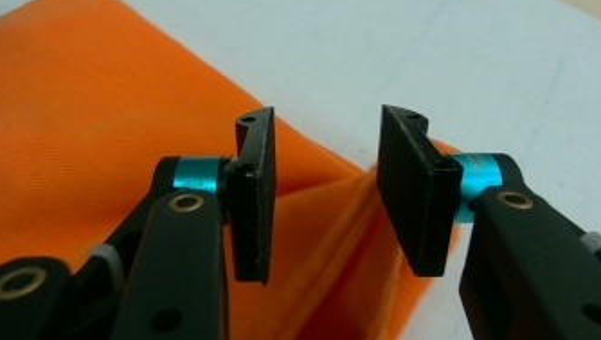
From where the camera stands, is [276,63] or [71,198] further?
[276,63]

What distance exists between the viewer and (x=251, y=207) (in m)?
0.083

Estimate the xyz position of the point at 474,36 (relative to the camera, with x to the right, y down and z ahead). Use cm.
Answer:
(9.6, -7.4, 21.4)

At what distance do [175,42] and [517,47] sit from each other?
0.182 meters

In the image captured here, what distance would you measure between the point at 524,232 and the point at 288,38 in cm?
15.8

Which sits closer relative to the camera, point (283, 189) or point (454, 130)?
point (283, 189)

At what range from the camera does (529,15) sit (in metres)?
0.228

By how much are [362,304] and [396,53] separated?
0.436 ft

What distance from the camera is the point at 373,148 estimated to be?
0.175 m

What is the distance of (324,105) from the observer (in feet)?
0.599

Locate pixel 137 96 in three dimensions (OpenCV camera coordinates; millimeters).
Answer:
(-70, -32, 167)

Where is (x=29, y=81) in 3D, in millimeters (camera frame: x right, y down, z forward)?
(-114, -37, 161)

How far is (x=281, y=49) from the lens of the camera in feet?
0.637

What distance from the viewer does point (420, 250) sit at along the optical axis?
8.8 centimetres

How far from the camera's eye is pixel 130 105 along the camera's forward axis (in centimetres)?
16.4

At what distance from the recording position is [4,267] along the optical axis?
0.195 feet

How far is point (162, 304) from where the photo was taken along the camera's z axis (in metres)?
0.053

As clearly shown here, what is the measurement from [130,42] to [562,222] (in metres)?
0.178

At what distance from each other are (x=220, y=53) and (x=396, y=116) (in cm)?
11.5

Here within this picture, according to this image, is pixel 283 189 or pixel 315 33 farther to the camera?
pixel 315 33

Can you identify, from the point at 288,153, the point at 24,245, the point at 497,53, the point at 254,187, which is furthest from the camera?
the point at 497,53

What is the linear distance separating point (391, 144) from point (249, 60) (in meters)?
0.106

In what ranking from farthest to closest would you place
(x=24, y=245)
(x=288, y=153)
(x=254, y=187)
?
(x=288, y=153)
(x=24, y=245)
(x=254, y=187)
